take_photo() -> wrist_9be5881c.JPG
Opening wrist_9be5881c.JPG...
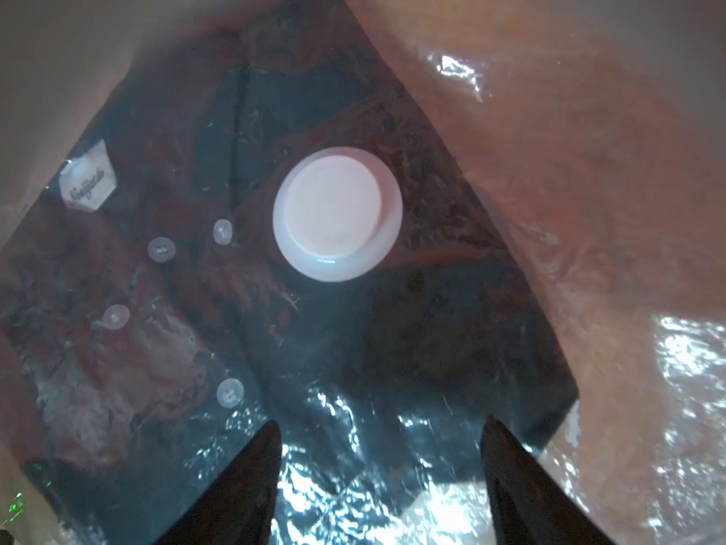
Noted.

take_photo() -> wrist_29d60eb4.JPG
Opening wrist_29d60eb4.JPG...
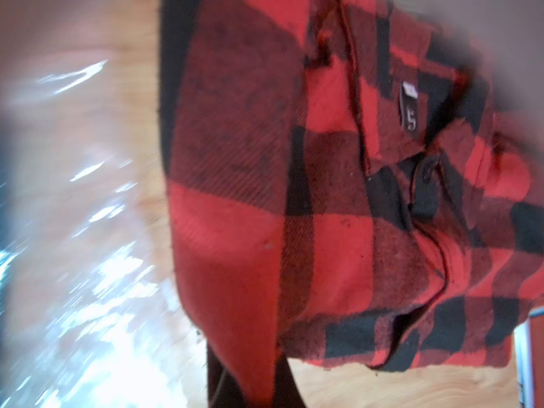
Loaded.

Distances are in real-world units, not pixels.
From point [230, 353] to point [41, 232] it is 22.0 centimeters.
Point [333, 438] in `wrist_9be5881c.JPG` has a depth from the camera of 13.7 centimeters.
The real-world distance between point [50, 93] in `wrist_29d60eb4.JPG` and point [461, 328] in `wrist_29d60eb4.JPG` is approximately 40.6 centimeters.
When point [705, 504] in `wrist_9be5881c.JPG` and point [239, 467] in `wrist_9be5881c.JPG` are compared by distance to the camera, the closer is point [239, 467] in `wrist_9be5881c.JPG`.
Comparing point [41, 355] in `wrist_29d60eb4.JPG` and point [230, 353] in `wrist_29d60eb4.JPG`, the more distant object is point [41, 355] in `wrist_29d60eb4.JPG`.
